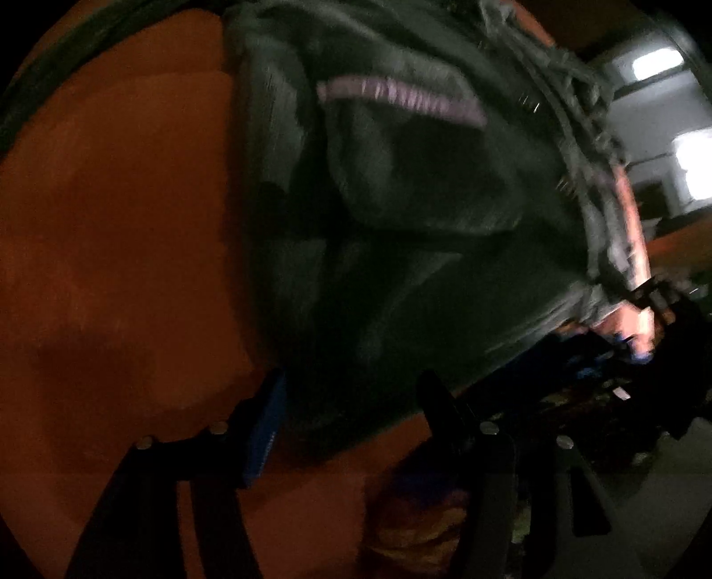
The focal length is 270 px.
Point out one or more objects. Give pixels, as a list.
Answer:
- orange table (125,214)
- dark green garment (401,214)

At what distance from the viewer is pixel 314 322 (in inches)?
4.94

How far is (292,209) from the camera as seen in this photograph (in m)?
0.121

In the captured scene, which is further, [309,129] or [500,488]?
[309,129]

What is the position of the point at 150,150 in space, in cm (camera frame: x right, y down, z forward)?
(-10.4, -7.5, 9.2)

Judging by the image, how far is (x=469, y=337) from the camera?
140 mm

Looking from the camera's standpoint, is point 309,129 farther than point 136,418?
Yes

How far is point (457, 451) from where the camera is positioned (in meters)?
0.072

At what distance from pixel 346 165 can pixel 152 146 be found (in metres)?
0.103

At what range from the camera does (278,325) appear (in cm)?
12.3

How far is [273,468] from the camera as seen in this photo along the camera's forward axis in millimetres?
112

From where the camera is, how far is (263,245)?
0.120 m

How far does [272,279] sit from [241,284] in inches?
0.58

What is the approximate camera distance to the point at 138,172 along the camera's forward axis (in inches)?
3.54

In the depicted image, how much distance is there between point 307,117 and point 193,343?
125 mm

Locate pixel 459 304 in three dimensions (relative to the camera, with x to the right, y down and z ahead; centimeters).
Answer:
(5.5, 0.3, 13.8)

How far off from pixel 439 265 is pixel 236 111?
142mm

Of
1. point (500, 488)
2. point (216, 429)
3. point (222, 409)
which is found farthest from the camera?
point (222, 409)
